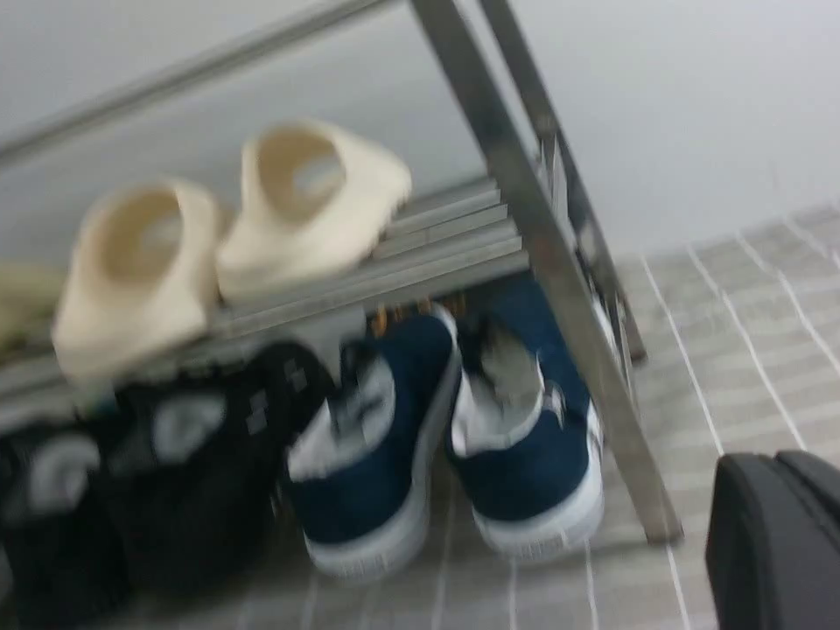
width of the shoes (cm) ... 8.9
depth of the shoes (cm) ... 45.4
